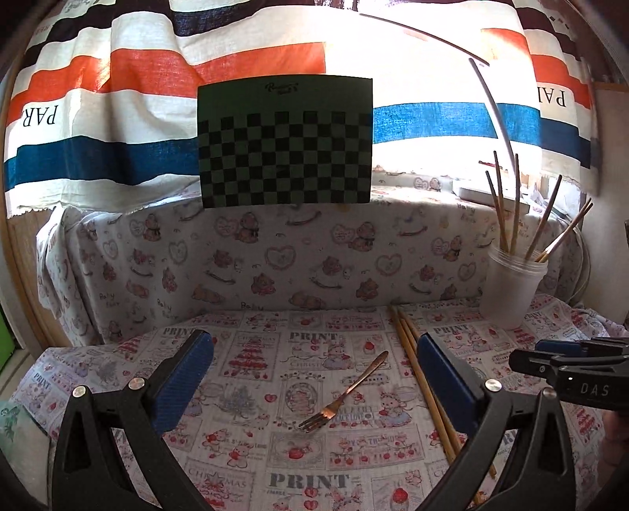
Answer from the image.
Please report the distance between the lens and the fork seen at column 341, row 396. Say it as you would aloud.
nineteen centimetres
Which is farther from the spot the photo was taken from, the point at column 133, row 306 or the point at column 359, row 342?
the point at column 133, row 306
how about the point at column 432, row 274, is it farther than 41 centimetres from the camera
Reply YES or NO.
NO
Distance of the point at column 350, row 244 from the lens? Say it as you would aloud.
twenty-eight centimetres
Distance from the fork seen at column 341, row 396 to the point at column 504, row 166? Say it as you would aloud.
forty-one centimetres
quick q: the point at column 449, row 133 under 60 centimetres from the cam? Reply YES or NO.
YES
Estimate the distance from the camera to the point at column 504, row 166. Say it as you would aloud.
twenty-eight centimetres
What's the depth to the point at column 413, row 96? Say it as you would aloud.
thirty centimetres
